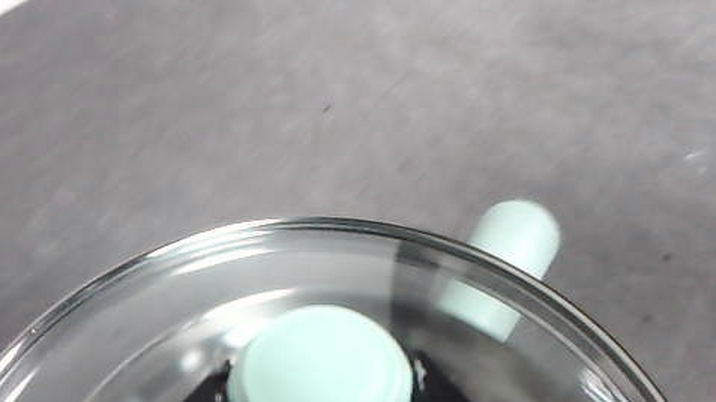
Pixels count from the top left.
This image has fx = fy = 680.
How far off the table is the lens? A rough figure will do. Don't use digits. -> thirty-two centimetres
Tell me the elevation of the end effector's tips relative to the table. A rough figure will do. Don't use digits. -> twenty centimetres
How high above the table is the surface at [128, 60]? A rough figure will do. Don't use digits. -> zero centimetres
